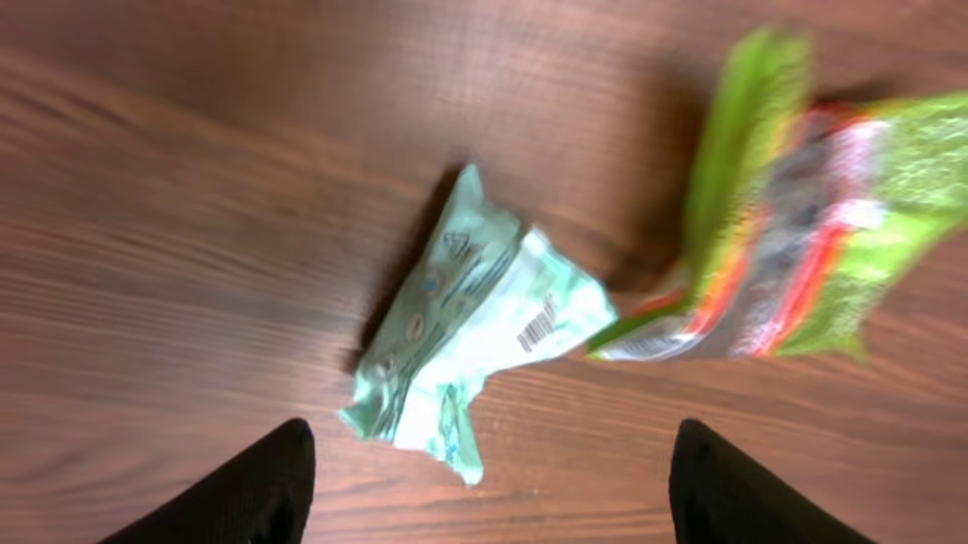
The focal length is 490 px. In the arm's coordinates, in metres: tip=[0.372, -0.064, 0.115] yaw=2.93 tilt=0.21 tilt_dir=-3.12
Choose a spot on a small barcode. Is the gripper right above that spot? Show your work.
Small barcode: pixel (533, 324)
Where the gripper would land: (430, 251)
Offset right in the image ≈ 0.036 m
Offset up in the image ≈ -0.024 m
Image right, in the arm's axes = (cos(yaw), sin(yaw)) = (cos(2.93), sin(2.93)) = (-0.978, 0.210)
Image up, in the arm's axes = (-sin(yaw), cos(yaw)) = (-0.210, -0.978)
Move = offset right × image right + offset up × image up = 0.036 × (-0.978, 0.210) + (-0.024) × (-0.210, -0.978) = (-0.030, 0.031) m
Target = tip + move = (0.372, -0.064) + (-0.030, 0.031) = (0.342, -0.033) m
Distance to move = √((-0.030)² + 0.031²) = 0.043 m
Lined up (within 0.02 m)? 0.043 ≥ 0.02, so no
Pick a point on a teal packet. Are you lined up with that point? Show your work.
Teal packet: pixel (471, 327)
Where the gripper would land: (430, 251)
Offset right in the image ≈ 0.011 m
Offset up in the image ≈ -0.020 m
Image right, in the arm's axes = (cos(yaw), sin(yaw)) = (cos(2.93), sin(2.93)) = (-0.978, 0.210)
Image up, in the arm's axes = (-sin(yaw), cos(yaw)) = (-0.210, -0.978)
Move = offset right × image right + offset up × image up = 0.011 × (-0.978, 0.210) + (-0.020) × (-0.210, -0.978) = (-0.007, 0.022) m
Target = tip + move = (0.372, -0.064) + (-0.007, 0.022) = (0.365, -0.042) m
Distance to move = √((-0.007)² + 0.022²) = 0.023 m
Lined up (within 0.02 m)? 0.023 ≥ 0.02, so no
